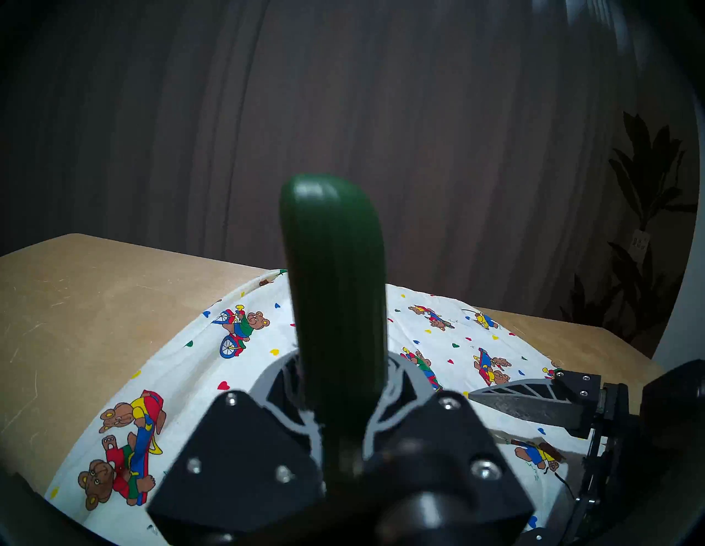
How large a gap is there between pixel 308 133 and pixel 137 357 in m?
0.973

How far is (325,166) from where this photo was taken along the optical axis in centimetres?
101.1

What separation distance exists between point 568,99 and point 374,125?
0.878 meters

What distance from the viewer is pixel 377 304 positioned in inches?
3.15

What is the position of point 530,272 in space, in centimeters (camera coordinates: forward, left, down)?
(114.2, -82.7, 0.4)

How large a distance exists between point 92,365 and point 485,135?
4.138 ft

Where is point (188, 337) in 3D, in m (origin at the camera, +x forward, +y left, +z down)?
(0.222, 0.140, 0.057)

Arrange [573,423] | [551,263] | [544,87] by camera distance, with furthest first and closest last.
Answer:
[551,263]
[544,87]
[573,423]

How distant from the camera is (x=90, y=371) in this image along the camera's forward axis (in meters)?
0.168

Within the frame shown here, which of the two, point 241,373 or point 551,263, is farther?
point 551,263

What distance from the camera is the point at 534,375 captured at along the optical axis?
11.76 inches

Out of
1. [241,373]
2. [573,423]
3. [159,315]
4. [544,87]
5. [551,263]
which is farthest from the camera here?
[551,263]

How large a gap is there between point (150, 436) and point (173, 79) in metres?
1.248

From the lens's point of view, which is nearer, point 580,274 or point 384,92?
point 384,92

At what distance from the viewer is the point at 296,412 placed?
3.18 inches

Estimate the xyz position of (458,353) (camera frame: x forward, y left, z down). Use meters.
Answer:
(0.317, -0.134, 0.099)

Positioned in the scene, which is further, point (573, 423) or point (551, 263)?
point (551, 263)

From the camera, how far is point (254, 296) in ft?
1.022

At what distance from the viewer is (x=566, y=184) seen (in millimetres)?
1035

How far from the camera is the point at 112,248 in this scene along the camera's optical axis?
40.7 centimetres

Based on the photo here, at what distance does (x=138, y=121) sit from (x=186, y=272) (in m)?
0.988

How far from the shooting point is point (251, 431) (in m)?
0.066

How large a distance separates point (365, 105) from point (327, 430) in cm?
110.6
